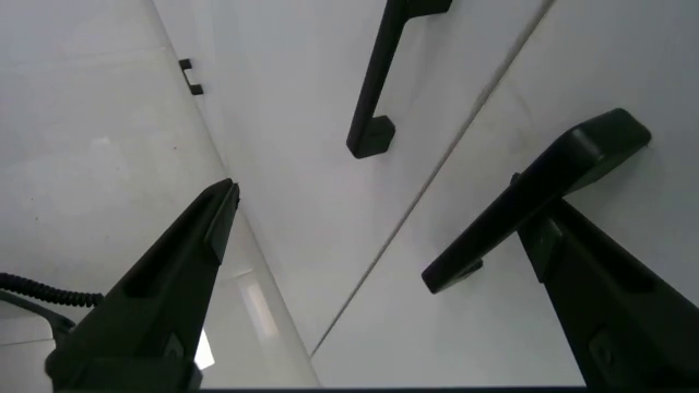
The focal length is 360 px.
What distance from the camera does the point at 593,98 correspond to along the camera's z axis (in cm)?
9.8

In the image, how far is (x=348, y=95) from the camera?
0.229m

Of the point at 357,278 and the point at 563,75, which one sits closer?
the point at 563,75

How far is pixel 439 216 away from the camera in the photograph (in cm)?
17.8

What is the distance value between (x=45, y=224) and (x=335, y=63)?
2.435 ft

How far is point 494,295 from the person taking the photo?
159mm

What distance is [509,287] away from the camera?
0.150 meters

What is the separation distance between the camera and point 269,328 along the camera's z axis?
663mm

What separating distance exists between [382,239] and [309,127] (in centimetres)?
12.2

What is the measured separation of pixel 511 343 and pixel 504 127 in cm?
9.6

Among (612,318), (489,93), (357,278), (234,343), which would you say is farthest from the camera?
(234,343)

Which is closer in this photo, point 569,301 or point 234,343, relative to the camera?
point 569,301

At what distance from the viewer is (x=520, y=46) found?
0.371ft

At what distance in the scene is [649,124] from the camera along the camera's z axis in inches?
3.51

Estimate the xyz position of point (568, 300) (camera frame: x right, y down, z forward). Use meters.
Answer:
(0.056, 0.026, 0.088)

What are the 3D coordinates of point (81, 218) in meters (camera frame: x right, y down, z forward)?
(-0.519, 0.043, 0.703)

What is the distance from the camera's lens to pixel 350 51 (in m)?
0.212

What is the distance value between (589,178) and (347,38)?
0.524ft

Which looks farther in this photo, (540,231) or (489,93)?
(489,93)

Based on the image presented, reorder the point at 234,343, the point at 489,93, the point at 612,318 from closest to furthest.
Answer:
1. the point at 612,318
2. the point at 489,93
3. the point at 234,343

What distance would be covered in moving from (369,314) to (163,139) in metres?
0.681

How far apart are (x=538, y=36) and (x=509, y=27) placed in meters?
0.011

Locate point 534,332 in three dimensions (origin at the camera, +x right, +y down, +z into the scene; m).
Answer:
(0.077, 0.055, 0.144)
